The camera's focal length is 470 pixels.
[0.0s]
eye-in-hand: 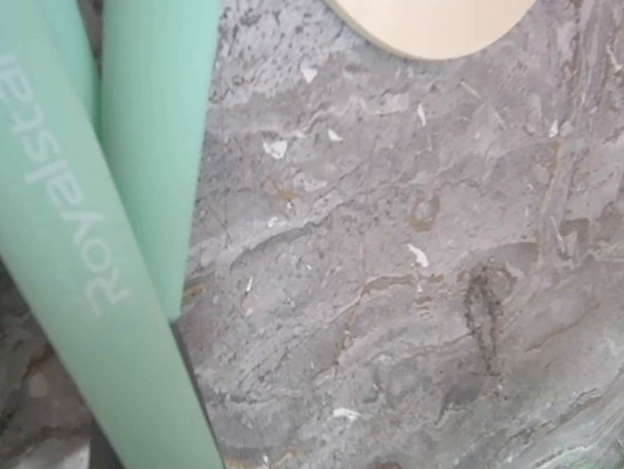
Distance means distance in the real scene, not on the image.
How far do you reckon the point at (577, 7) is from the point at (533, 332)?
approx. 121mm

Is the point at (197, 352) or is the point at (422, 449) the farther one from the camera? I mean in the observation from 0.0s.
the point at (422, 449)

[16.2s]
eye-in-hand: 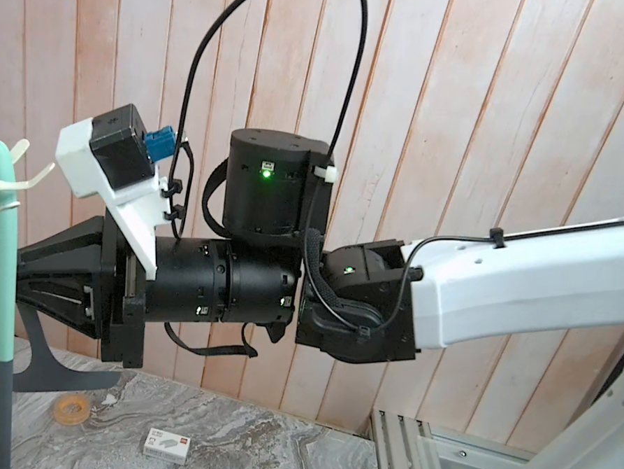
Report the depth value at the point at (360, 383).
approx. 746mm

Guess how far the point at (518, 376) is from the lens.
approx. 736mm

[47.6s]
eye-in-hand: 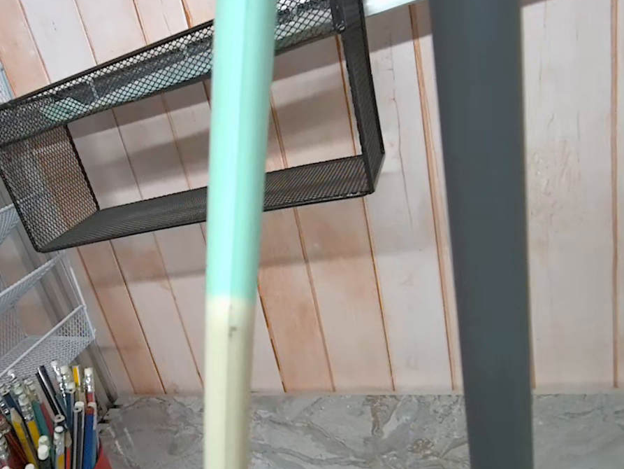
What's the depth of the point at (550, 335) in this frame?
approx. 499mm

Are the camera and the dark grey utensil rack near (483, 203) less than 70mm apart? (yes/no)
no

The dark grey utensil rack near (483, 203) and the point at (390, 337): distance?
approx. 461mm

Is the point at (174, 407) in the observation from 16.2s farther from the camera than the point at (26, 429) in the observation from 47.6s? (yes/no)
yes

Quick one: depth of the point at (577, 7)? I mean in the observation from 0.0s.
approx. 195mm

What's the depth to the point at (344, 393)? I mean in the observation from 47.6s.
approx. 534mm

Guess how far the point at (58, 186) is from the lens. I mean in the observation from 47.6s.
approx. 456mm

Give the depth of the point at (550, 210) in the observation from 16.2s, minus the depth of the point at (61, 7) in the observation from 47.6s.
187mm

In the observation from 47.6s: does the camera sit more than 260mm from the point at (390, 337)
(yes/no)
yes

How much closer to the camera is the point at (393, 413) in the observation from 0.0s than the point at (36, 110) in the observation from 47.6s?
192mm

